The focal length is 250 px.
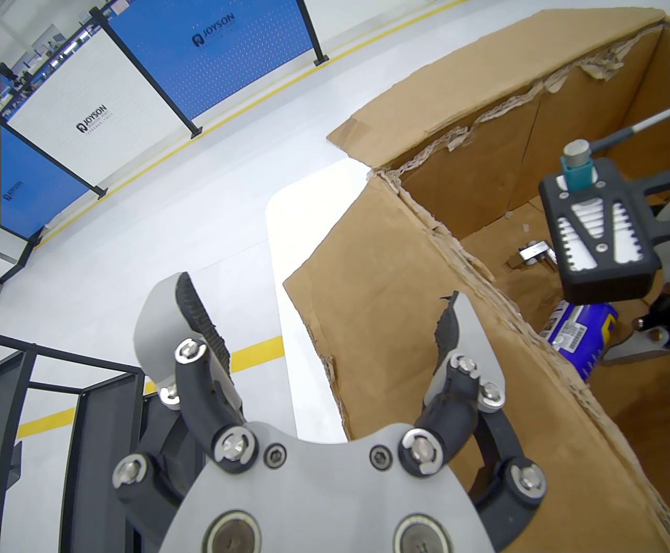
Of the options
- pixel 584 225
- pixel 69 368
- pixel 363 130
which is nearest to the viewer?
pixel 584 225

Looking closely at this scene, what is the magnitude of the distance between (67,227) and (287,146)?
9.031 ft

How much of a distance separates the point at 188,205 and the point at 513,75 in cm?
208.1

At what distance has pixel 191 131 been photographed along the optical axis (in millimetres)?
2400

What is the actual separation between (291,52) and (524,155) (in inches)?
104.32

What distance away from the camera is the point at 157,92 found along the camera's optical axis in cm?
210.1

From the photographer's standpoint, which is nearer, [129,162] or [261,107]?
[261,107]

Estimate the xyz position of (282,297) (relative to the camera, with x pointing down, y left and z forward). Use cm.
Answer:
(2.2, 6.1, 35.7)

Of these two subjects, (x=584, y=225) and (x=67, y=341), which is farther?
(x=67, y=341)

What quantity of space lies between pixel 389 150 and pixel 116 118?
313.4 centimetres

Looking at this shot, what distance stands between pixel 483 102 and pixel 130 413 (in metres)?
1.17

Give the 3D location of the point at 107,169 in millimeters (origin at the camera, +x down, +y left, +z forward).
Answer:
(-1180, 2300, 2500)

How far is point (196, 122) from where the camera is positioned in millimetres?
2379

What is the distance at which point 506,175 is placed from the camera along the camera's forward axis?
0.840ft

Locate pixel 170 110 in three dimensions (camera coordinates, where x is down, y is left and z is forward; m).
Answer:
(-1.601, 1.445, 2.232)

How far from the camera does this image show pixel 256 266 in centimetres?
135.3

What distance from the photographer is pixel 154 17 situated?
1.69 m

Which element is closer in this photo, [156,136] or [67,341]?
[67,341]

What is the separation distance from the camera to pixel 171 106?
2214mm

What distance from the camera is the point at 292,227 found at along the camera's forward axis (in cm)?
41.3

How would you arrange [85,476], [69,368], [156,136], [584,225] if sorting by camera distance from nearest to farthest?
[584,225], [85,476], [69,368], [156,136]

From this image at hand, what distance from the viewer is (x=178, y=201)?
1932 millimetres

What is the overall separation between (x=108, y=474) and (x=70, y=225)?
10.070 ft
